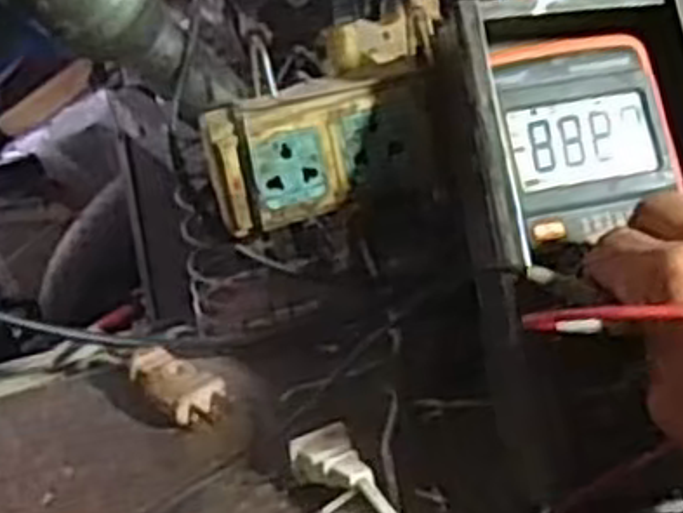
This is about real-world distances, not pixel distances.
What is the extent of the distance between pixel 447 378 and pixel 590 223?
0.11 metres

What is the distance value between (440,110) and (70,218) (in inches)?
54.84

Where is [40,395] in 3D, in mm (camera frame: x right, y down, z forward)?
(-148, 67, 579)

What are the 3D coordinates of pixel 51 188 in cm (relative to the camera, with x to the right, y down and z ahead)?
(-46.2, -10.9, 184.1)

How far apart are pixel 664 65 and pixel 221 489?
262 mm

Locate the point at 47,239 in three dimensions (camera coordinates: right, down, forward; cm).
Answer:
(-46.6, -2.9, 184.4)

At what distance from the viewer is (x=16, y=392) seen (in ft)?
1.94

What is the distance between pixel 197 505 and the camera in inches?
19.86

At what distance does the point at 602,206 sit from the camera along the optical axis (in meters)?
0.48

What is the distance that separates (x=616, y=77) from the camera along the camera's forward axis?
496mm

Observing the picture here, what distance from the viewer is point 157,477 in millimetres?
524

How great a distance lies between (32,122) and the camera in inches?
75.83

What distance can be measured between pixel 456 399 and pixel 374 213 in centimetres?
10.2

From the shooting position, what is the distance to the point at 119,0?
494 mm

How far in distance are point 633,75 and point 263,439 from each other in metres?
0.23

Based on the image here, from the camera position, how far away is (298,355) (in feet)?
1.93

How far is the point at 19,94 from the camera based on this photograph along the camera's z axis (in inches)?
77.59
